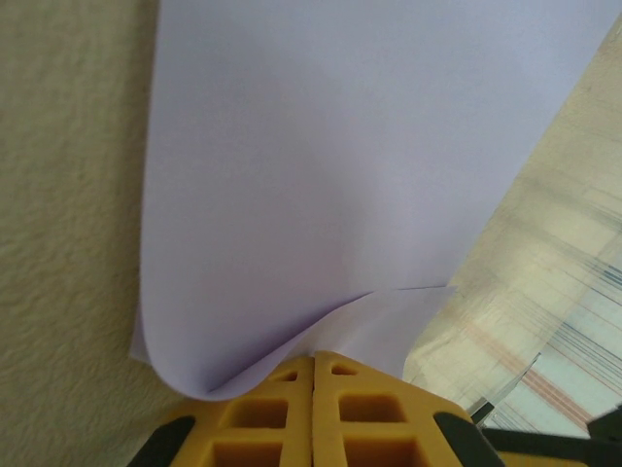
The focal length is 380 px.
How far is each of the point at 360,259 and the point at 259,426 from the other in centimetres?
3.9

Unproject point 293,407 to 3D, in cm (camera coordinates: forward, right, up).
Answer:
(6.6, -0.2, -3.1)

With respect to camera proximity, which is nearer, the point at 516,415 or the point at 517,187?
the point at 517,187

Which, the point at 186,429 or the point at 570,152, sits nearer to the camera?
the point at 186,429

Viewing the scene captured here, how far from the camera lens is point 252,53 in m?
0.043

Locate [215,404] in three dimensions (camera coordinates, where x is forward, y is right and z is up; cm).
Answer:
(6.7, -1.6, -3.1)

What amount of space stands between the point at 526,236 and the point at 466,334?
0.060 m

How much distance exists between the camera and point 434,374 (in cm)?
19.8

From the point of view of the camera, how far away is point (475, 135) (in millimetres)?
87

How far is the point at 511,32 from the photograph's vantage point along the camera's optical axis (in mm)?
72

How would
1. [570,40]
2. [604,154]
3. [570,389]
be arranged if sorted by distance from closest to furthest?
[570,40] → [604,154] → [570,389]

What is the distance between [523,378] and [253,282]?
0.773m

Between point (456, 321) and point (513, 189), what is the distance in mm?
68

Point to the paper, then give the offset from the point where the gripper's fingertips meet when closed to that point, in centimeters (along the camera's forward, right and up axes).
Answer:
(330, 175), offset (-3.1, 0.3, 4.3)

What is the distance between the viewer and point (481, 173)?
0.100m

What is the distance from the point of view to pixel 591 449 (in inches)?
3.71

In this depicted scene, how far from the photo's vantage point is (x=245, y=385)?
0.228 ft

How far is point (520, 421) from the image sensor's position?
68.3 centimetres
